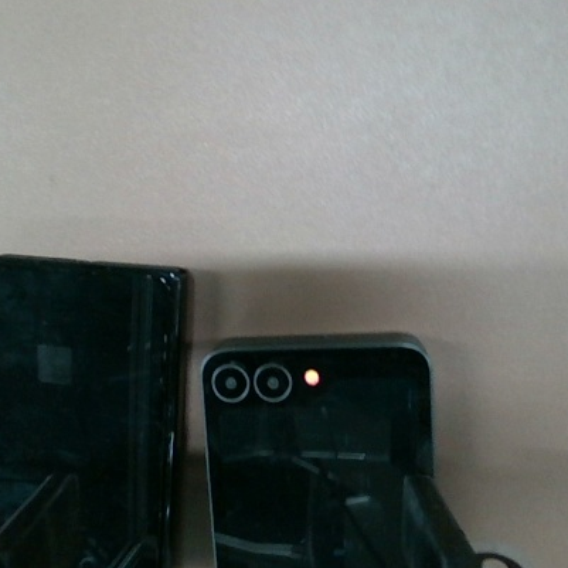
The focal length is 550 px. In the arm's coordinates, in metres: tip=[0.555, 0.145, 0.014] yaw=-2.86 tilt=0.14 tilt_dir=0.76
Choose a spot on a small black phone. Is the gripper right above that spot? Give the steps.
Small black phone: pixel (315, 466)
Going straight down, the gripper lands at: (245, 478)
Offset right in the picture ~ 0.022 m
Offset up in the picture ~ 0.004 m
Picture right, in the arm's axes = (cos(yaw), sin(yaw)) = (cos(-2.86), sin(-2.86)) = (-0.961, -0.278)
Picture up, in the arm's axes = (-sin(yaw), cos(yaw)) = (0.278, -0.961)
Move = offset right * picture right + offset up * picture up = 0.022 * (-0.961, -0.278) + 0.004 * (0.278, -0.961) = (-0.020, -0.010) m
Goal = tip + move = (0.555, 0.145) + (-0.020, -0.010) = (0.535, 0.135) m
Distance to move = sqrt((-0.020)**2 + (-0.010)**2) = 0.022 m
Lined up (within 0.02 m)? 0.022 >= 0.02, so no
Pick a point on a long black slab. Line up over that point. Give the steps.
Long black slab: pixel (74, 415)
Going straight down, the gripper lands at: (245, 478)
Offset right in the picture ~ -0.058 m
Offset up in the picture ~ 0.016 m
Picture right, in the arm's axes = (cos(yaw), sin(yaw)) = (cos(-2.86), sin(-2.86)) = (-0.961, -0.278)
Picture up, in the arm's axes = (-sin(yaw), cos(yaw)) = (0.278, -0.961)
Move = offset right * picture right + offset up * picture up = -0.058 * (-0.961, -0.278) + 0.016 * (0.278, -0.961) = (0.060, 0.001) m
Goal = tip + move = (0.555, 0.145) + (0.060, 0.001) = (0.615, 0.146) m
Distance to move = sqrt(0.060**2 + 0.001**2) = 0.060 m
Lined up before the move (within 0.02 m)? 0.060 >= 0.02, so no
